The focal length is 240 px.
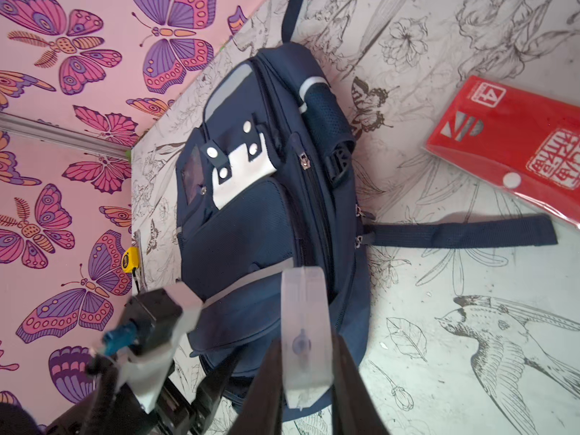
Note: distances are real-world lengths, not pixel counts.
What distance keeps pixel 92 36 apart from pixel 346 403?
0.73 metres

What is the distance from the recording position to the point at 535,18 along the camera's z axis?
0.20 meters

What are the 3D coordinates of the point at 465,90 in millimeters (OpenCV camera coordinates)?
(175, -118, 230)

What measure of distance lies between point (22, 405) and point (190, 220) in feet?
1.91

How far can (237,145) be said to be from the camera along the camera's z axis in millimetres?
337

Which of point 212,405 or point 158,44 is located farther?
point 158,44

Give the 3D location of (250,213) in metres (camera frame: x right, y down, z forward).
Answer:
(-0.045, -0.005, 0.289)

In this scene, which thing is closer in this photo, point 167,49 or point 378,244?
point 378,244

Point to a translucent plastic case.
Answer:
(305,320)

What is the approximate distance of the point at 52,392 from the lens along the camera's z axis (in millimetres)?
616

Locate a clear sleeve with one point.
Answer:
[544, 158]

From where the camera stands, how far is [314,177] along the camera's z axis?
26.8 cm

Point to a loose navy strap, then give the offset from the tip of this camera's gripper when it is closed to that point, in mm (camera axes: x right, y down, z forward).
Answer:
(461, 235), offset (158, -33, 127)

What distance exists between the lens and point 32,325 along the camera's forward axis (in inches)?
24.43

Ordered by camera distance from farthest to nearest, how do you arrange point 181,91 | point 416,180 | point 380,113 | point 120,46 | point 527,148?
point 181,91
point 120,46
point 380,113
point 416,180
point 527,148

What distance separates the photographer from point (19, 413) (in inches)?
5.78

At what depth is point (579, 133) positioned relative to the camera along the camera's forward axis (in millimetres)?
178

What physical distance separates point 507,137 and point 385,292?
7.25 inches

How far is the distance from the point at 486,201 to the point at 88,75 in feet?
2.66

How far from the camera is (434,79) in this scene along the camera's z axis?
0.838ft
